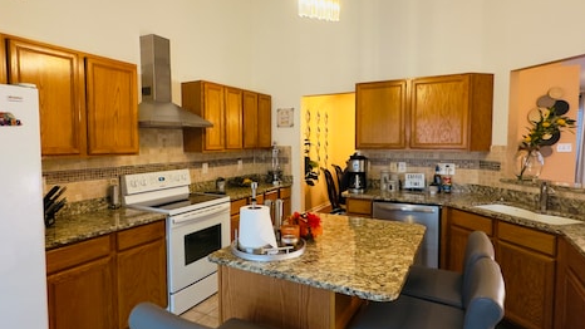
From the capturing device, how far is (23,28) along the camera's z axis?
238 centimetres

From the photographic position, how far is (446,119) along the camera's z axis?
3438 mm

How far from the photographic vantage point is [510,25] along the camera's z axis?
3.19 m

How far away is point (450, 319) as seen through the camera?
1583 millimetres

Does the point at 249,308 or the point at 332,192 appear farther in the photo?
the point at 332,192

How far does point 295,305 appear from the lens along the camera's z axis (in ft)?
5.00

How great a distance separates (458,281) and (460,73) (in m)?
2.38

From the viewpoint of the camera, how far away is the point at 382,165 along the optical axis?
13.6 ft

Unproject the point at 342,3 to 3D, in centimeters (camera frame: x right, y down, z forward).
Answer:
(61, -203, 414)

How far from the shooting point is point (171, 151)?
357cm

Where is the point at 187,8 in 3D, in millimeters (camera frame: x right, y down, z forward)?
(-1228, -1821, 3767)

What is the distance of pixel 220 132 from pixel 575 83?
4.31 m

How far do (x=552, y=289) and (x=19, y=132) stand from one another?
11.1ft

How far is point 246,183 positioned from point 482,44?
10.2 ft

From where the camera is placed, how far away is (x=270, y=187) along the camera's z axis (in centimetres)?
422

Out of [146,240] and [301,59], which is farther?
[301,59]

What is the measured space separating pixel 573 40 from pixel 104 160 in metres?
4.02

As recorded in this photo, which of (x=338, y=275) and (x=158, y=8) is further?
(x=158, y=8)

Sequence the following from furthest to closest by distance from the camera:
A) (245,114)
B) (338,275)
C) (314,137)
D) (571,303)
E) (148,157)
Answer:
(314,137), (245,114), (148,157), (571,303), (338,275)

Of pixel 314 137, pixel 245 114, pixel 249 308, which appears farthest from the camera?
pixel 314 137

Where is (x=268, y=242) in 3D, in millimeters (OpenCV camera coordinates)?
(-122, 380, 1604)

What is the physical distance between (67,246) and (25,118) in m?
0.85

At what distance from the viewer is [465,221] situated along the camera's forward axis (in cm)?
306
